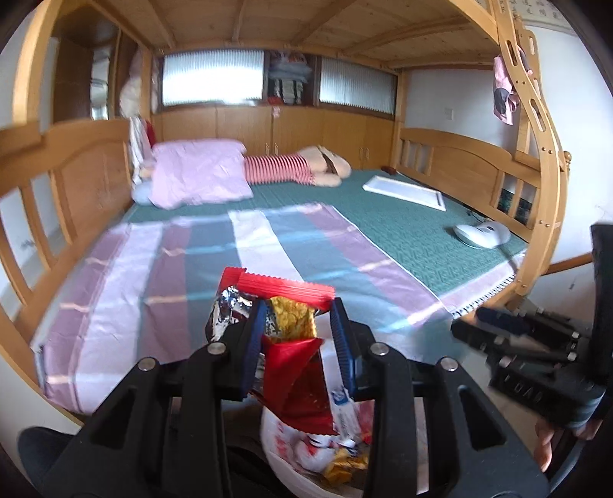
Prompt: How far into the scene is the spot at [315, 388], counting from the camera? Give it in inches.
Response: 4.3

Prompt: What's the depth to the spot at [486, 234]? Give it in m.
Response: 0.768

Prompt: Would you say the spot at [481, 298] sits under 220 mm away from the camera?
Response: No

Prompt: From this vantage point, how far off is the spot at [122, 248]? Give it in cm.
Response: 63.6

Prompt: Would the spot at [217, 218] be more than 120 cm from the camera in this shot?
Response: No

